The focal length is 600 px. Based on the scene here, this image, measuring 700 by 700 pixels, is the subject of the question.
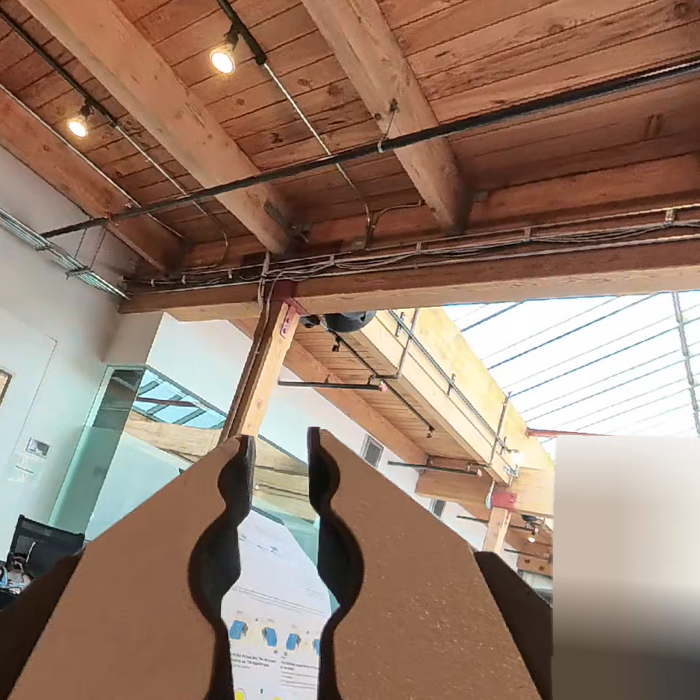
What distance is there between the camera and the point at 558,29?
2846 millimetres

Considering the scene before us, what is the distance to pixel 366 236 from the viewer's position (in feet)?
13.143

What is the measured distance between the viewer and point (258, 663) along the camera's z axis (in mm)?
733

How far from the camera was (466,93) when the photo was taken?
10.558 ft

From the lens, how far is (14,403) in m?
4.496

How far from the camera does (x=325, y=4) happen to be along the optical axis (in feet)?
8.740
